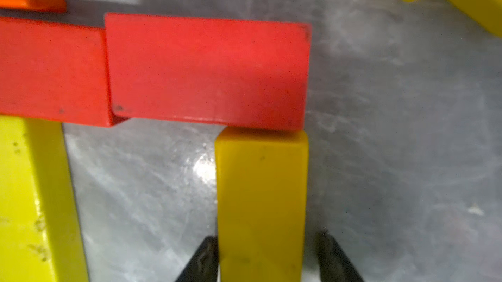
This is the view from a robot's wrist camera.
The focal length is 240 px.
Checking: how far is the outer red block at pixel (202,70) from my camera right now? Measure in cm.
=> 7.0 centimeters
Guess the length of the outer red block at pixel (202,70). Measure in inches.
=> 2.3 inches
